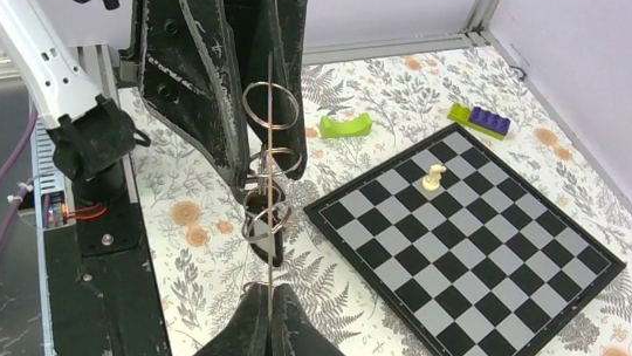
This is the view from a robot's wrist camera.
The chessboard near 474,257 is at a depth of 656 millimeters.
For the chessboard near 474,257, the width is 312 millimeters.
